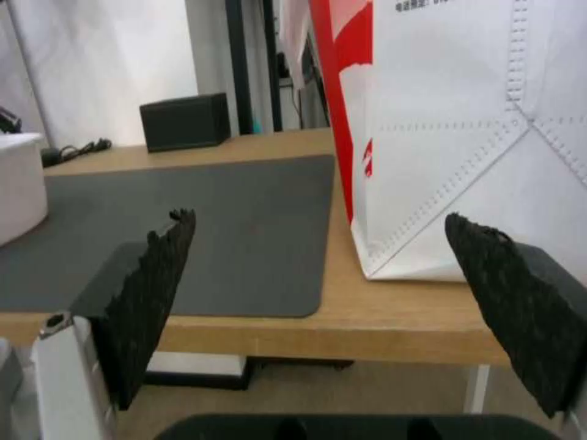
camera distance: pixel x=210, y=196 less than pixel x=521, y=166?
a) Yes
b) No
b)
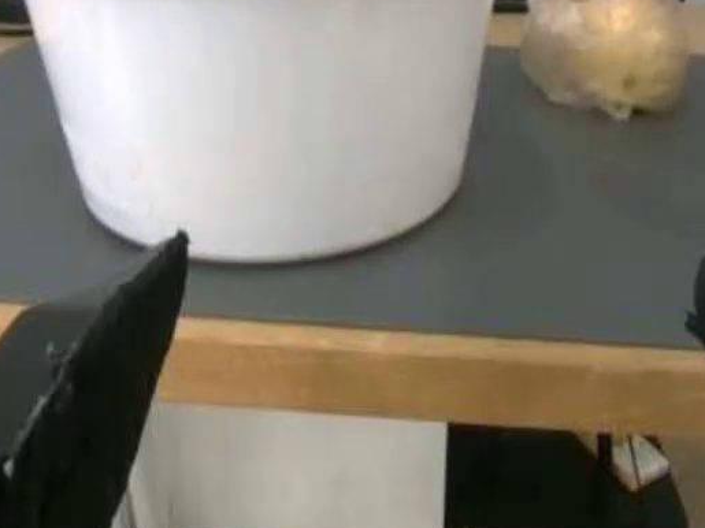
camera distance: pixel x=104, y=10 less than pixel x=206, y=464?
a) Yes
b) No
a)
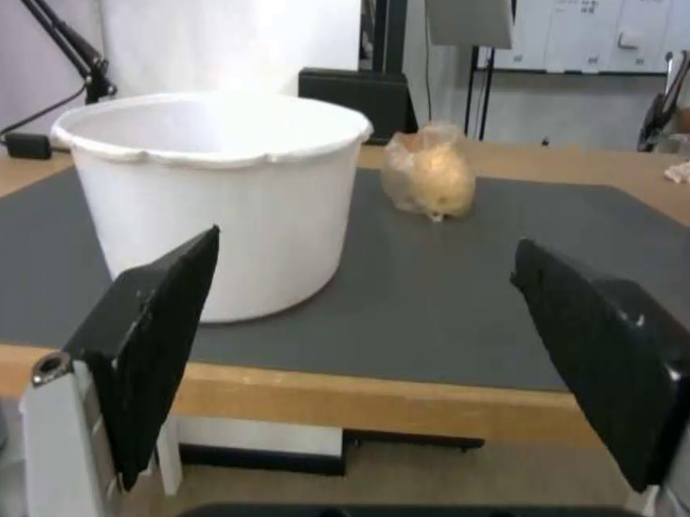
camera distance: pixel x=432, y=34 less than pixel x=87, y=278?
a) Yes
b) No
b)
